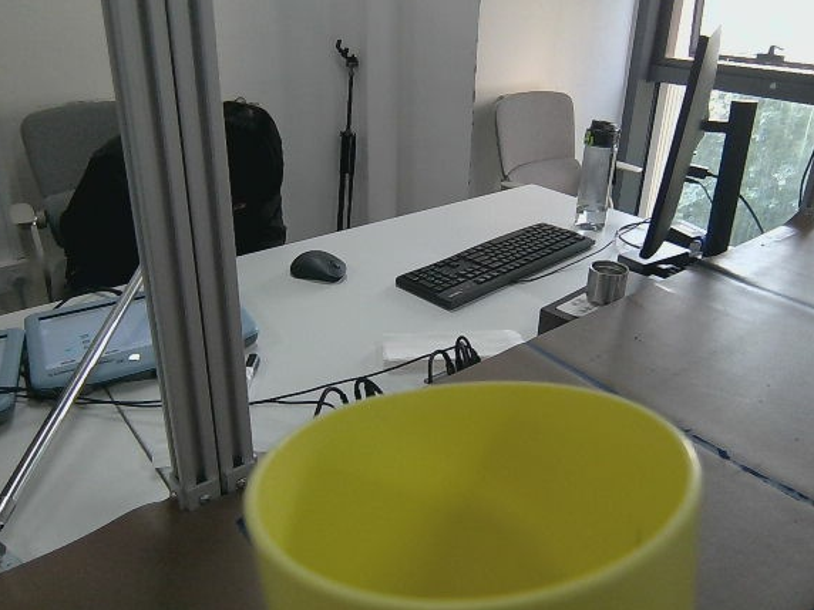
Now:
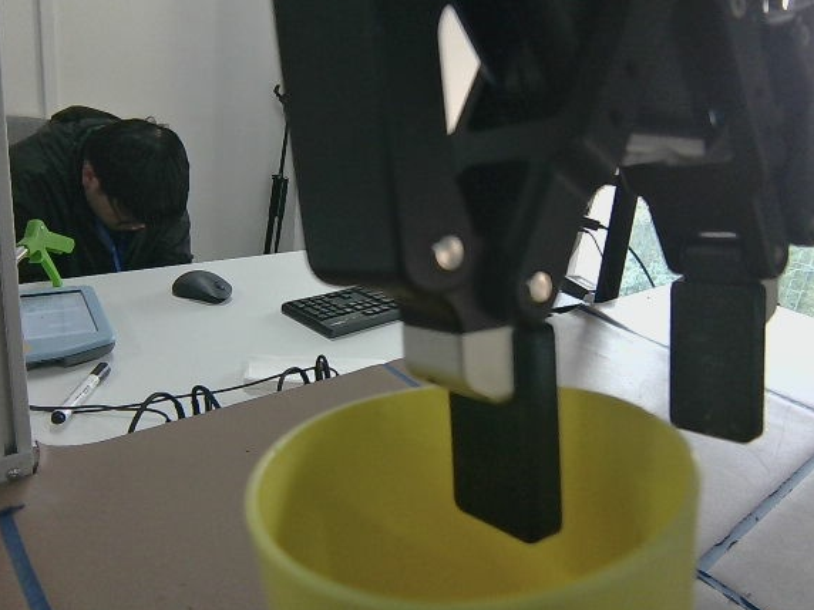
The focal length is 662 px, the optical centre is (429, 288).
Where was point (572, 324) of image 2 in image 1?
[694, 283]
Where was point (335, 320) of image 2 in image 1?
[451, 291]
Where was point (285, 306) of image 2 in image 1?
[399, 280]
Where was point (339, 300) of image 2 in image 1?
[449, 270]
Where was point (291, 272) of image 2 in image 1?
[394, 243]
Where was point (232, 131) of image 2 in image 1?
[299, 93]
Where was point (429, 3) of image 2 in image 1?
moved
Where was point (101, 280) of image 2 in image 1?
hidden
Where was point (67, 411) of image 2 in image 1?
hidden
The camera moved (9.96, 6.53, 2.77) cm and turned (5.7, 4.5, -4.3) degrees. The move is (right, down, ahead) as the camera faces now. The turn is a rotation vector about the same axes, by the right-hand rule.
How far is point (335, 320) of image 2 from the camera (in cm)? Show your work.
Same point in image 1: (451, 291)
Lens distortion: small
Without the rotation = (451, 291) rotated by (-5.7, -4.5, 4.3) degrees = (396, 357)
Disparity in x = 396 - 335 = 61 px
Pixels from centre = 396 - 429 = -33 px
Depth = (focal length × move right - pixels from centre × move ahead) / disparity = (662 × 9.96 - (-33) × 2.77) / 61 = (6593.52 - (-91.41)) / 61 = 6684.93 / 61 = 109.6 cm
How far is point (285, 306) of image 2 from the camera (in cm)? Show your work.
Same point in image 1: (399, 280)
Lens distortion: small
Without the rotation = (399, 280) rotated by (-5.7, -4.5, 4.3) degrees = (345, 342)
Disparity in x = 345 - 285 = 60 px
Pixels from centre = 345 - 429 = -84 px
Depth = (focal length × move right - pixels from centre × move ahead) / disparity = (662 × 9.96 - (-84) × 2.77) / 60 = (6593.52 - (-232.68)) / 60 = 6826.2 / 60 = 113.8 cm
